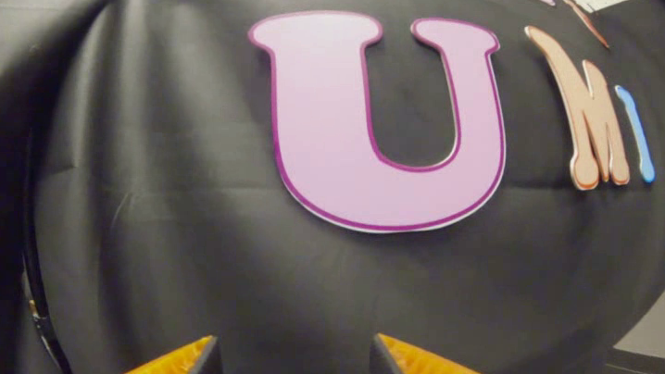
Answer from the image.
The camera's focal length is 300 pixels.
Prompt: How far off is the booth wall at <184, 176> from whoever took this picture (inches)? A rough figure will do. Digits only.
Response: 12

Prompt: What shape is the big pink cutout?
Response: Like a letter U

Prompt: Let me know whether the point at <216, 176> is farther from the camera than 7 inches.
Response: Yes

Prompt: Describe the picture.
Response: Colourful cutout letters, including a large pink one, are on a dark, creased backdrop, with two orange gripper fingertips at the bottom edge.

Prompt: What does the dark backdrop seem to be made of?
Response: It seems to be made of black fabric or a similar soft sheet.

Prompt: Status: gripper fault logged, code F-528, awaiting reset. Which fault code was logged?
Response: The logged fault code is F-528.

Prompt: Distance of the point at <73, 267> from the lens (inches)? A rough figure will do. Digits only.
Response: 10

